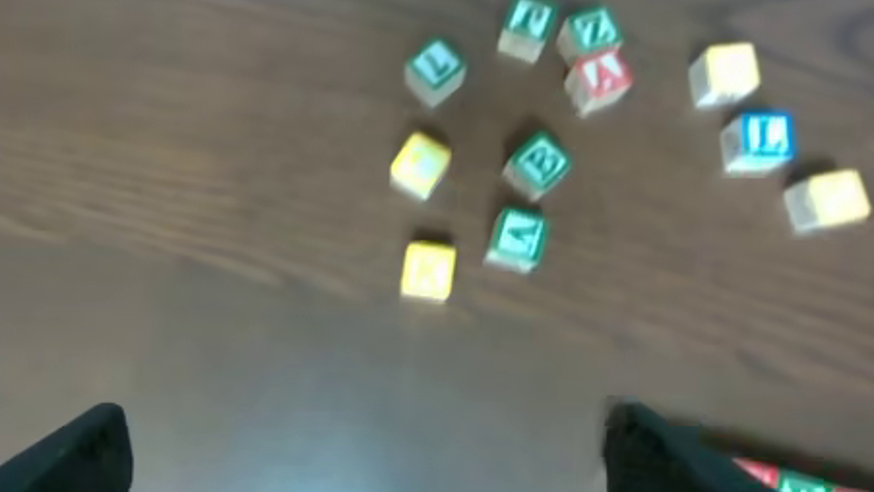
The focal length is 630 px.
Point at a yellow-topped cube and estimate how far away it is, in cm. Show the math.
Position in the image: (421, 161)
Opposite edges: (404, 191), (435, 139)
Size in the image = sqrt((435 - 404)^2 + (191 - 139)^2) = 61 px
Physical size ≈ 3.9 cm
Depth = focal length * physical size / size in the image = 630 * 3.9 / 61 = 40.3 cm
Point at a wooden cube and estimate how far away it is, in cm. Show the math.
Position in the image: (438, 64)
Opposite edges: (415, 93), (456, 52)
Size in the image = sqrt((456 - 415)^2 + (93 - 52)^2) = 58 px
Physical size ≈ 3.9 cm
Depth = focal length * physical size / size in the image = 630 * 3.9 / 58 = 42.4 cm
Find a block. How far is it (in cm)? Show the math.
Position in the image: (727, 64)
Opposite edges: (718, 44), (728, 103)
Size in the image = sqrt((728 - 718)^2 + (103 - 44)^2) = 60 px
Physical size ≈ 4.0 cm
Depth = focal length * physical size / size in the image = 630 * 4.0 / 60 = 42.0 cm
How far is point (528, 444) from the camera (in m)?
0.400
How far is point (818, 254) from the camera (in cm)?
41.3
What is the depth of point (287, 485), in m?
0.405
